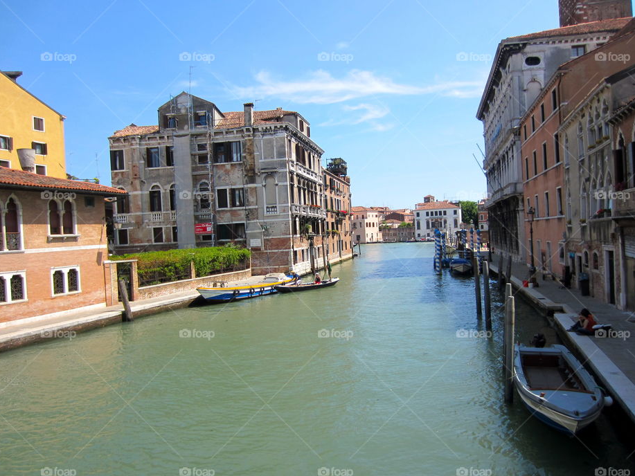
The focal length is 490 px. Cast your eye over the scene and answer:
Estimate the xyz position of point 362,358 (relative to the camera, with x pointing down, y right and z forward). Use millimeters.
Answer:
(2914, 1091, 11975)

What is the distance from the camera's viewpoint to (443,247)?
116ft

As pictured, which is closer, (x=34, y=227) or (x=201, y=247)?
(x=34, y=227)

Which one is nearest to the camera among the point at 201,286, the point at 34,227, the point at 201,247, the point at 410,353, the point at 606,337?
the point at 606,337

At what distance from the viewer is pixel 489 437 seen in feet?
24.4

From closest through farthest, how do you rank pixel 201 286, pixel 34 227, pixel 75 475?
pixel 75 475 → pixel 34 227 → pixel 201 286

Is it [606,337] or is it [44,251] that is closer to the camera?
[606,337]

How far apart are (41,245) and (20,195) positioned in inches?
66.0

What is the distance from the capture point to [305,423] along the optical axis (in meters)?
8.26

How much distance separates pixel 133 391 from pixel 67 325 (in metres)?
5.91

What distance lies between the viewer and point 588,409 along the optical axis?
21.4 ft

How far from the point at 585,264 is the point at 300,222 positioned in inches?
786

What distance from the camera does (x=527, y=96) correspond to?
2749 cm

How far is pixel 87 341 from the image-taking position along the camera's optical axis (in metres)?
14.5

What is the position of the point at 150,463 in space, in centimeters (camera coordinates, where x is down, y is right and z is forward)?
(328, -242, 718)

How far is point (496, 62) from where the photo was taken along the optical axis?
3051 cm

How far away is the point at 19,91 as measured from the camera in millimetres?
20597

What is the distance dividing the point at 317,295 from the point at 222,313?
559 cm

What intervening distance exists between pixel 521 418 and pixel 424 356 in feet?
13.1

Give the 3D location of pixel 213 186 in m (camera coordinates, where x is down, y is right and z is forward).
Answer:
(-3.13, -6.31, 30.04)

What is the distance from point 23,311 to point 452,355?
1255 centimetres

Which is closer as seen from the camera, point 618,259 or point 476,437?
point 476,437

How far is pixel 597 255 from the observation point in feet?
46.7
